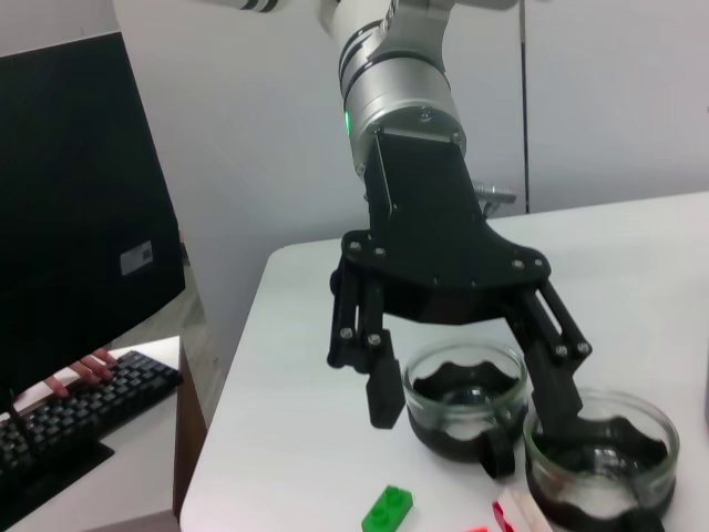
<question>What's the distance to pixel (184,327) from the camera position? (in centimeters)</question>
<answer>226.2cm</answer>
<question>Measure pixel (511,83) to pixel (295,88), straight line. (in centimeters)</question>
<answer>22.4cm</answer>
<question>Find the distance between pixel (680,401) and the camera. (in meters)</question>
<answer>0.426m</answer>
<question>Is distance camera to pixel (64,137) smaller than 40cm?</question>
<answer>no</answer>
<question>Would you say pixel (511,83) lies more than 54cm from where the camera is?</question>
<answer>yes</answer>
